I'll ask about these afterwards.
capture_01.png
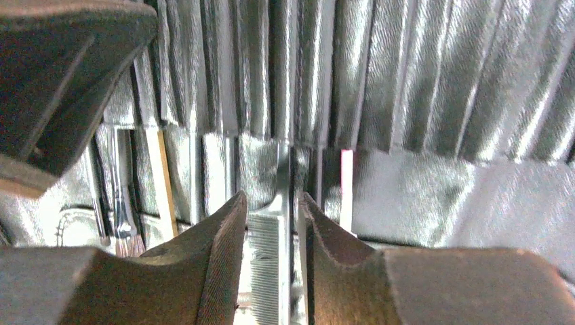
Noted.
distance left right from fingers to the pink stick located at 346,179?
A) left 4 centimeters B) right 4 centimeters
B)
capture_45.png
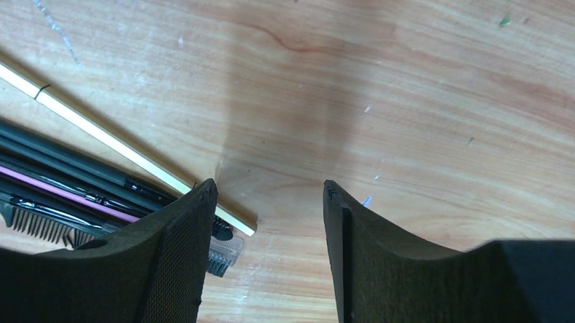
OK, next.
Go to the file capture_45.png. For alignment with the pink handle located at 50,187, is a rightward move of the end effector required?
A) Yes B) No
B)
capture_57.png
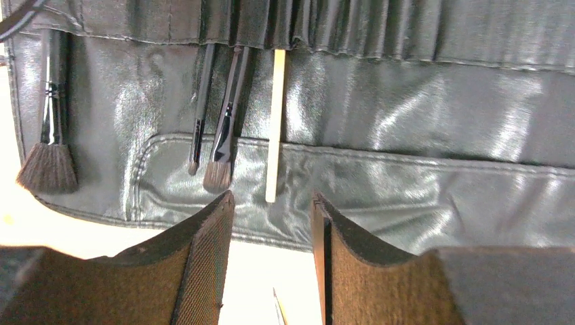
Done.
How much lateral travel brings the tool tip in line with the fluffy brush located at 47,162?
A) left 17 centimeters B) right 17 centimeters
A)
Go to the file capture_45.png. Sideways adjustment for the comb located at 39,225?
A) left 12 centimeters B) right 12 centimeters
A)
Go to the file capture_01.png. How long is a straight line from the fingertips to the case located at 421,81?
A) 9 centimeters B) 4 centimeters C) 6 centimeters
A)
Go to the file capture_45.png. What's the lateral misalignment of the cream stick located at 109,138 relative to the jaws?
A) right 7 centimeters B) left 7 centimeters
B)
